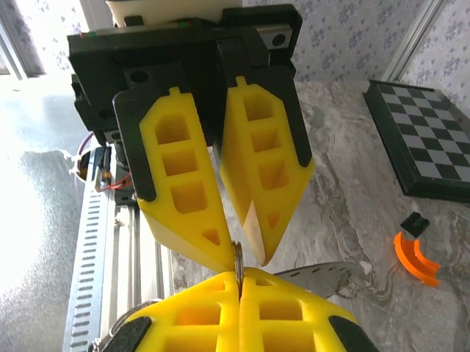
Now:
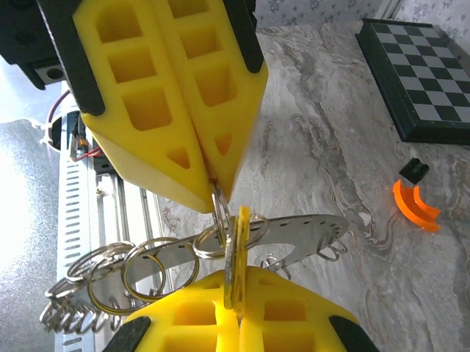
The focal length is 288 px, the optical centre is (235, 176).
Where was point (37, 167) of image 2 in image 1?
[63, 194]
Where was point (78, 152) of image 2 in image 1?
[101, 183]
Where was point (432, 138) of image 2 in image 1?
[433, 194]
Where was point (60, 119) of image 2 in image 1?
[89, 152]
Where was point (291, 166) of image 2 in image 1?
[297, 212]
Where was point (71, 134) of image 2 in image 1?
[97, 167]
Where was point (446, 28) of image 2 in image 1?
[447, 93]
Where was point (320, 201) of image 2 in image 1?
[323, 247]
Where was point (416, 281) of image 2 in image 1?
[415, 335]
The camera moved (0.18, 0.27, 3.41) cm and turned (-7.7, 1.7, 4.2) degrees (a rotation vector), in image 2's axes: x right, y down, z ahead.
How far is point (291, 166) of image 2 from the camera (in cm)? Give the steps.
Same point in image 1: (297, 212)
Lens distortion: small
Corrected for the turn = (297, 212) rotated by (7.7, -1.7, -4.2) degrees = (289, 169)
Parallax in y = 169 - 166 = 3 px, too small to triangulate
Depth by eye ≈ 46.7 cm
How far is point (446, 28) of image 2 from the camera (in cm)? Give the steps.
Same point in image 1: (447, 93)
Lens distortion: small
Corrected for the turn = (447, 93) rotated by (7.7, -1.7, -4.2) degrees = (437, 36)
Parallax in x = 437 - 446 = -9 px, too small to triangulate
Depth by eye ≈ 69.4 cm
